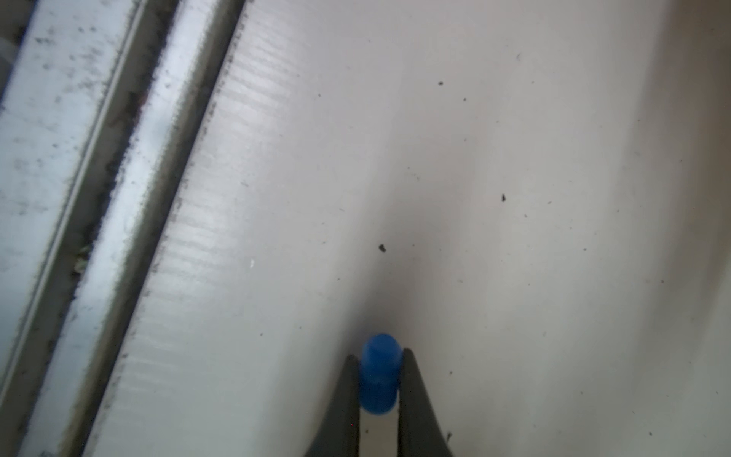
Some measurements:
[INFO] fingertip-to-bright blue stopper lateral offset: 0.3 centimeters to the right
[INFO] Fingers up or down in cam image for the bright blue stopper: up
